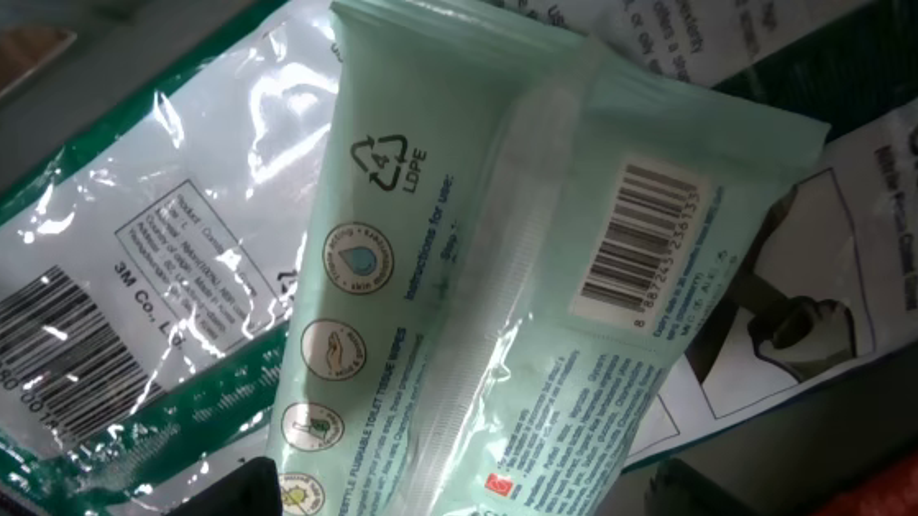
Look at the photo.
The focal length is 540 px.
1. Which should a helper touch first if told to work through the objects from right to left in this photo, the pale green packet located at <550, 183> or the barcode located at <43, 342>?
the pale green packet
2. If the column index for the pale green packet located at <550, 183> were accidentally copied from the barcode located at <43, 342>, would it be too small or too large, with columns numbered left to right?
too small
